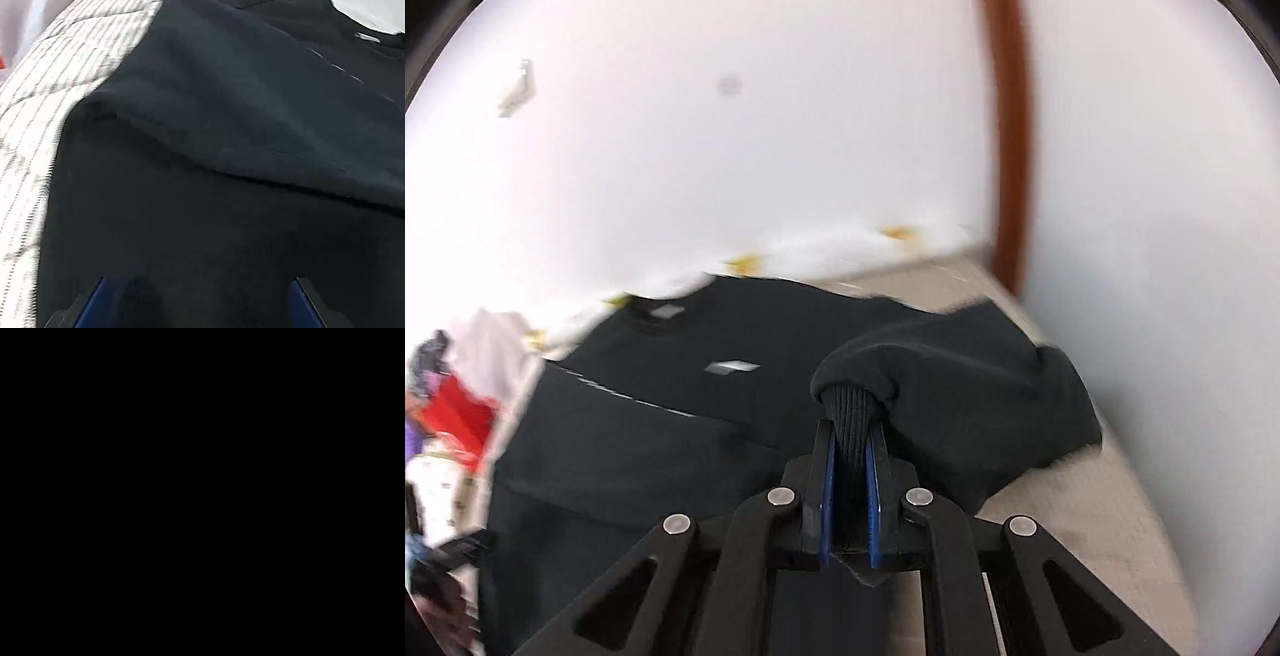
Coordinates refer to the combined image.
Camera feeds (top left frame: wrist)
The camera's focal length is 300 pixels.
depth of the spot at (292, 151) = 0.189 meters.
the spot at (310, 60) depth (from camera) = 0.290 meters.
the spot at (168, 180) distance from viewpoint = 0.170 meters.
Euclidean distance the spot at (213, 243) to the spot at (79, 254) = 0.068 meters.
